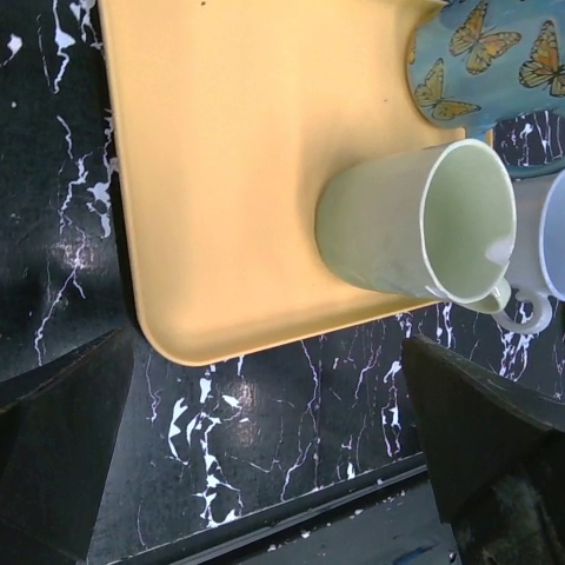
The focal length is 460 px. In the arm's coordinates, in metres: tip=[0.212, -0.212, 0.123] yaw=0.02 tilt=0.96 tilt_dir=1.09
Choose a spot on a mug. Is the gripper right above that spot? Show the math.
Mug: at (490, 61)
Where the gripper would land: (154, 311)
Gap right in the picture ≈ 0.186 m
Gap up in the picture ≈ 0.149 m
Picture right, in the arm's axes = (cos(yaw), sin(yaw)) = (cos(0.02), sin(0.02)) = (1.000, 0.020)
Picture up, in the arm's axes = (-sin(yaw), cos(yaw)) = (-0.020, 1.000)
Move = gap right * picture right + gap up * picture up = 0.186 * (1.000, 0.020) + 0.149 * (-0.020, 1.000) = (0.183, 0.153) m
Goal = tip + move = (0.212, -0.212) + (0.183, 0.153) = (0.395, -0.059) m
Length of the move = sqrt(0.183^2 + 0.153^2) = 0.239 m
Lined up (within 0.02 m)? 0.239 >= 0.02, so no
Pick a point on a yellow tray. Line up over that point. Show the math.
Yellow tray: at (246, 100)
Where the gripper would land: (154, 311)
Gap right in the picture ≈ 0.055 m
Gap up in the picture ≈ 0.118 m
Picture right, in the arm's axes = (cos(yaw), sin(yaw)) = (cos(0.02), sin(0.02)) = (1.000, 0.020)
Picture up, in the arm's axes = (-sin(yaw), cos(yaw)) = (-0.020, 1.000)
Move = gap right * picture right + gap up * picture up = 0.055 * (1.000, 0.020) + 0.118 * (-0.020, 1.000) = (0.053, 0.119) m
Goal = tip + move = (0.212, -0.212) + (0.053, 0.119) = (0.265, -0.093) m
Length of the move = sqrt(0.053^2 + 0.119^2) = 0.130 m
Lined up before moving (within 0.02 m)? 0.130 >= 0.02, so no
